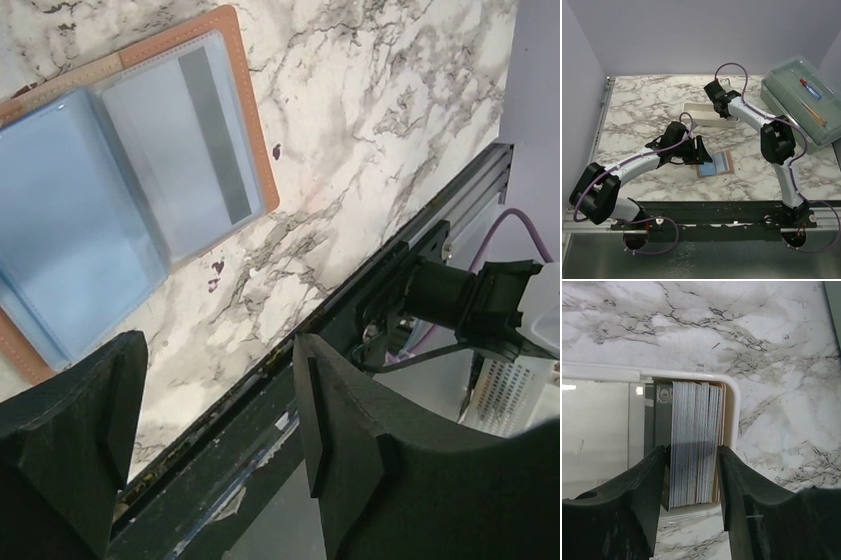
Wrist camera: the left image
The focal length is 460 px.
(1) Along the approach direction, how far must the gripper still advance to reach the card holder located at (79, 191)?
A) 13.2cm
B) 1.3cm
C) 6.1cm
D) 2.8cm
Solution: C) 6.1cm
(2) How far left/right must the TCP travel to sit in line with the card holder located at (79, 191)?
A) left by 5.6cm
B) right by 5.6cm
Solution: A) left by 5.6cm
